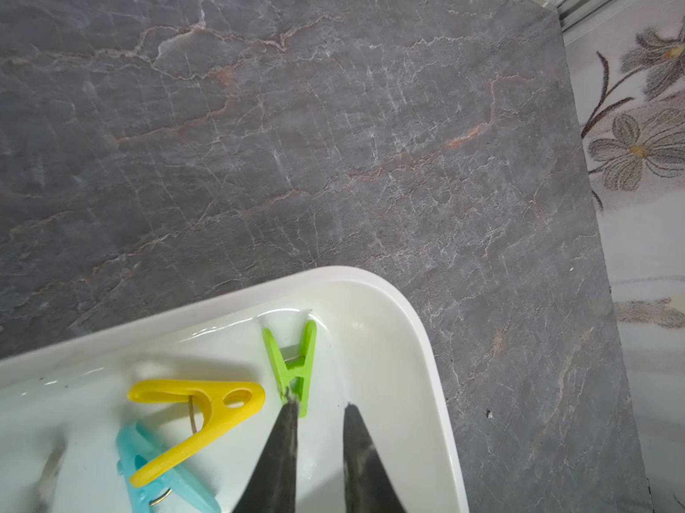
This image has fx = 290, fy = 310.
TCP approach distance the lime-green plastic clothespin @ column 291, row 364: 0.051 m.
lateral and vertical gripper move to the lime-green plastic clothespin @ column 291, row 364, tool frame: 0.014 m left, then 0.031 m down.
